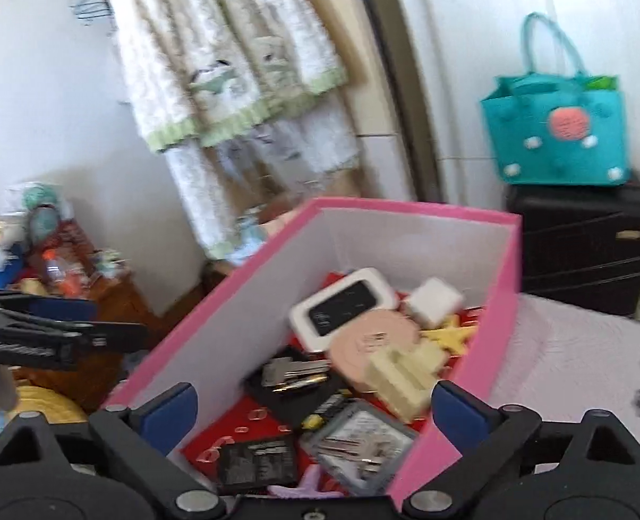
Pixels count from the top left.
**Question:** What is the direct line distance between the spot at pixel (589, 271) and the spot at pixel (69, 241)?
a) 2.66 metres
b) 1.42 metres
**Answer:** b)

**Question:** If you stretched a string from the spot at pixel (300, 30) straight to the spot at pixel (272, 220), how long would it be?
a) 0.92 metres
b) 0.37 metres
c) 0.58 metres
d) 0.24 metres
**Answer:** c)

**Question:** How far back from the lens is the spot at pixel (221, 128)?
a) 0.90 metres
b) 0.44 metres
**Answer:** a)

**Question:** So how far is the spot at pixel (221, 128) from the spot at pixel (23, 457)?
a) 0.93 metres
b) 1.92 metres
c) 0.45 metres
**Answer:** a)

